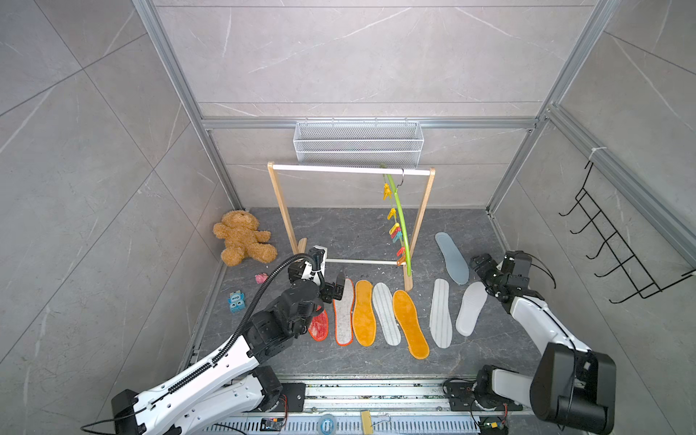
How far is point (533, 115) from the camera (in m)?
0.94
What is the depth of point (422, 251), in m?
1.09
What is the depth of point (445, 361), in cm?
81.8
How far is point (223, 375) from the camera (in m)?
0.45
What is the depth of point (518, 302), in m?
0.60
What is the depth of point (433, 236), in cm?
112.0
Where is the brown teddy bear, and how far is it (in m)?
(239, 231), 1.035 m
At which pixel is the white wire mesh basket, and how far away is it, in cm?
(386, 149), 95.5 cm
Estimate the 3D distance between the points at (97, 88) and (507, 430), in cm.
129.8
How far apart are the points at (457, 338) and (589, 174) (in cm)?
62.3
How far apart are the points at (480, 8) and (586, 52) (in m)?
0.35
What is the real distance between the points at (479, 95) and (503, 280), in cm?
60.8
